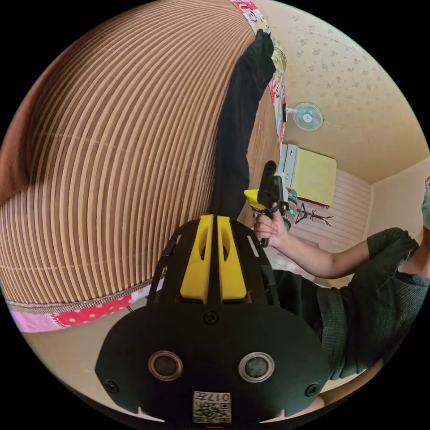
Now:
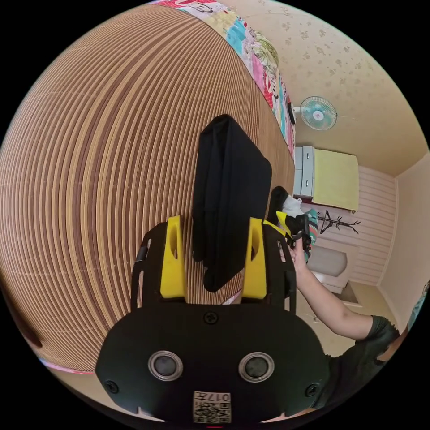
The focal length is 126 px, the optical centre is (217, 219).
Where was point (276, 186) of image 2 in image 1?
[267, 162]
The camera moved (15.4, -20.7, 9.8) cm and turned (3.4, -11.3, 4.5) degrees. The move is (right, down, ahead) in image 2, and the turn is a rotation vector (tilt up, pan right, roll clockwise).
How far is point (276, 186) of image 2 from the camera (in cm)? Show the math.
Match in image 1: (267, 162)
Lens distortion: too large to triangulate
Depth: about 59.2 cm
